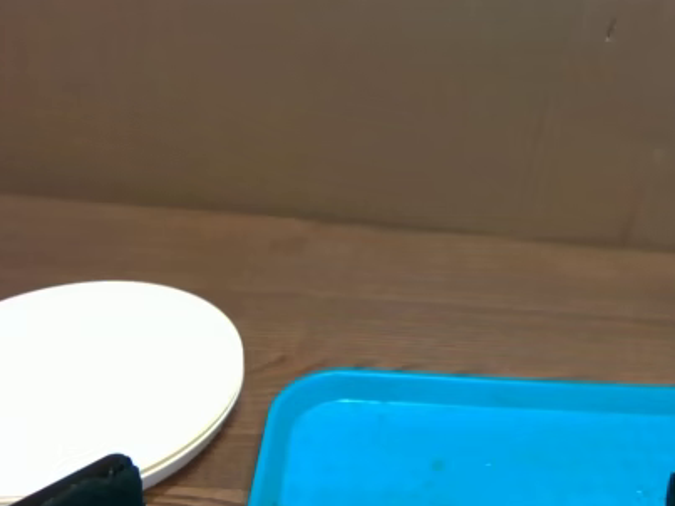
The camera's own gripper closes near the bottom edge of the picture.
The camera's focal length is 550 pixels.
<question>Should the hand be moved left or right to match up with the white plate at pixel x=84, y=372?</question>
<answer>left</answer>
<question>Should the hand be moved left or right to match up with the tray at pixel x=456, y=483?</question>
<answer>right</answer>
<question>Forward distance along the approach axis, fingertips to the tray in mm? Leave out the unit.</question>
<answer>159</answer>
